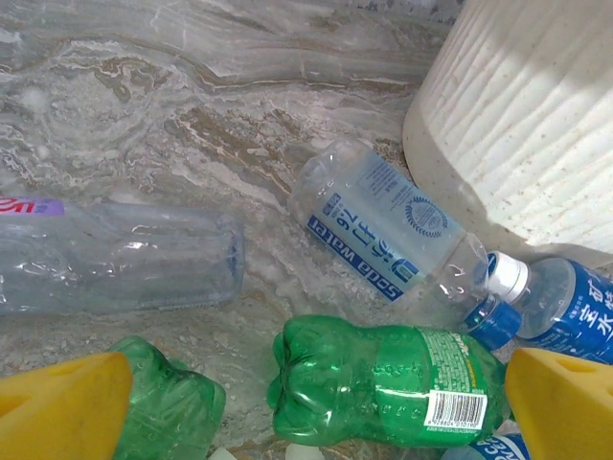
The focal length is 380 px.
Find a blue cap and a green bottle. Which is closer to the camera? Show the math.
Blue cap: at (494, 330), depth: about 22.5 cm
Green bottle: at (398, 385), depth: about 17.3 cm
Compare the depths: 17.3 < 22.5
Closer: green bottle
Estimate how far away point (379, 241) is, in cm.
21.9
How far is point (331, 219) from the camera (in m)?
0.230
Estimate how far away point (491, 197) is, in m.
0.255
